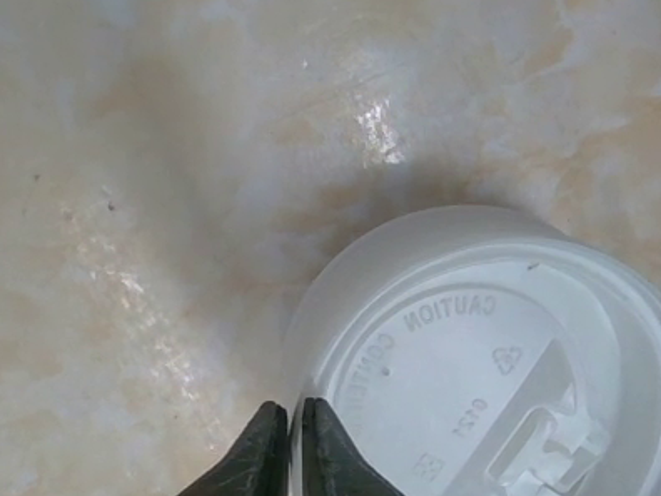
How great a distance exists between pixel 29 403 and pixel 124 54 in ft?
0.318

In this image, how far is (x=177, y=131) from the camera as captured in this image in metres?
0.183

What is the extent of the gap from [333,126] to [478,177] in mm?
41

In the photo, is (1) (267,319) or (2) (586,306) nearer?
(2) (586,306)

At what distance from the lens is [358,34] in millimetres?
183

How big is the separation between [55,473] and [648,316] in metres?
0.162

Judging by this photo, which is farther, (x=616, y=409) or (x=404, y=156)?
(x=404, y=156)

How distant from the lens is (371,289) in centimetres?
15.2

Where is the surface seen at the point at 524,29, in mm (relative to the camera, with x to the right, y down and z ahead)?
(49, -55, 188)

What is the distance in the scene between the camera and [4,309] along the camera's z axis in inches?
7.38

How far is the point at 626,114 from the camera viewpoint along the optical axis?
19.7 centimetres

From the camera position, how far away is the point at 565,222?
0.202 metres

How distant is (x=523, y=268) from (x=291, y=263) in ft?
0.210

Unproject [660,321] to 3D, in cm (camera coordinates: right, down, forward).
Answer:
(7.3, 1.6, 16.0)

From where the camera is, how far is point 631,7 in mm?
191

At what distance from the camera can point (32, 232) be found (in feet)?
0.603

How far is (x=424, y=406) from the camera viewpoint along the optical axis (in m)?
0.163

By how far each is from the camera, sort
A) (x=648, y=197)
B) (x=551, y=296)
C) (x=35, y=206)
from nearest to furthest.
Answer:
(x=551, y=296)
(x=35, y=206)
(x=648, y=197)

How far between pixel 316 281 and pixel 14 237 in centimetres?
7.8

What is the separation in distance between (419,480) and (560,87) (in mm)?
107

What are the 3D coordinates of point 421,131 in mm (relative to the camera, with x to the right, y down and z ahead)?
(23, -30, 191)

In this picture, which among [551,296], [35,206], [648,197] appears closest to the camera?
[551,296]

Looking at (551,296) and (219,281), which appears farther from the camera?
(219,281)
